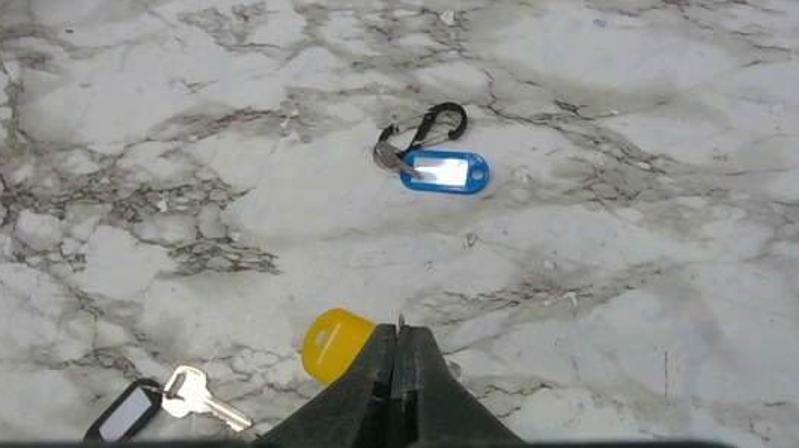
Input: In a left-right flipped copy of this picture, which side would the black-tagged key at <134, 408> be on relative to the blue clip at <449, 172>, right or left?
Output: right
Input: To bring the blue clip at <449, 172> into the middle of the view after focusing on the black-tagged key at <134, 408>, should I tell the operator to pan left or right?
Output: right
